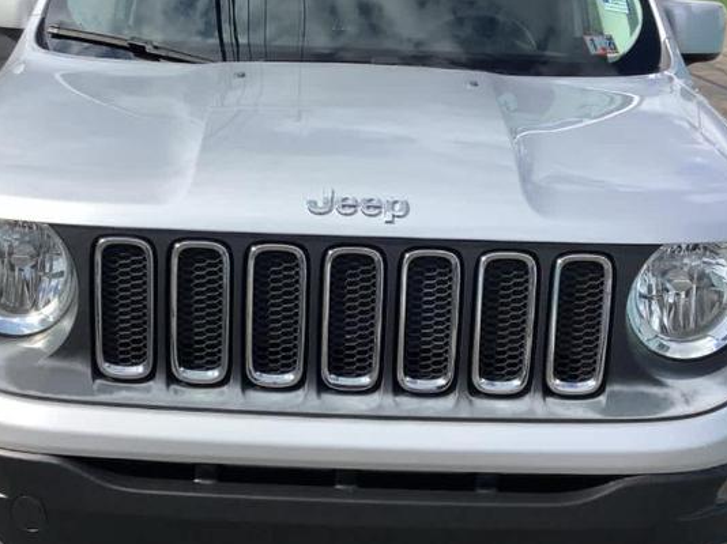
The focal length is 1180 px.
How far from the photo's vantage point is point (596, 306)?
2.24m

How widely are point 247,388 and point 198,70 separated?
115cm

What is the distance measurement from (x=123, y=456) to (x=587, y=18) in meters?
2.19

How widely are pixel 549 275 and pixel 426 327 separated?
0.25m

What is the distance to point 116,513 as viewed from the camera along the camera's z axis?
2.11 m

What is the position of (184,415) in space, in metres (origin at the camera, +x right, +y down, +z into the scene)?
(-0.33, 0.26, 2.14)

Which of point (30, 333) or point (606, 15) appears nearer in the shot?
point (30, 333)

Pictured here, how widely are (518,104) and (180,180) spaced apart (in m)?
1.01

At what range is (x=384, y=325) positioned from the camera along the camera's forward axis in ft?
7.20

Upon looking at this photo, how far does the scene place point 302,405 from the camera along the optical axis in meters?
2.19

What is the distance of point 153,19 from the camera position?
3.41 metres

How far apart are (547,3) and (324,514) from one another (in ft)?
6.74

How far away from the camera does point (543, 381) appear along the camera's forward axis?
88.3 inches

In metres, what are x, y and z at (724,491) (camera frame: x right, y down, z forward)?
(0.68, 0.41, 2.22)

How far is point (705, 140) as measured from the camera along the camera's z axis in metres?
2.73

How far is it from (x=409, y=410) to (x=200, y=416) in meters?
0.39

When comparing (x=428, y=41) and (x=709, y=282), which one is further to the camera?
(x=428, y=41)

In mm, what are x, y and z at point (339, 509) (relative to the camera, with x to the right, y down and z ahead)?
(-43, 430, 2118)

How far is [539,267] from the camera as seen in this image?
2.20 metres

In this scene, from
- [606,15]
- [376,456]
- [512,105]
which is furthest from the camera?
[606,15]

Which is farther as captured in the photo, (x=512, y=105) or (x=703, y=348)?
(x=512, y=105)

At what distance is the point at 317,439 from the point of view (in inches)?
83.5

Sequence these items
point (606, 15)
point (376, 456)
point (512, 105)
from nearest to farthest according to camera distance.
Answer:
point (376, 456), point (512, 105), point (606, 15)
